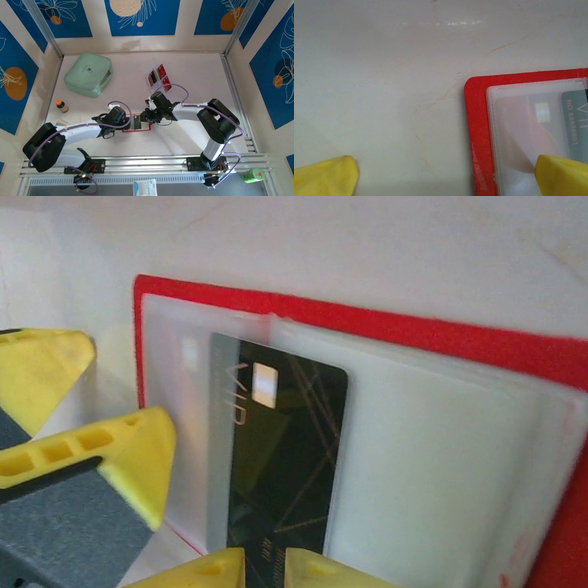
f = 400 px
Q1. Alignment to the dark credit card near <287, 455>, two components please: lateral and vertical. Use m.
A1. right: 0.007m; up: 0.010m

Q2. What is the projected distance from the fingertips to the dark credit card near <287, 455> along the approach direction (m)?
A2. 0.035m

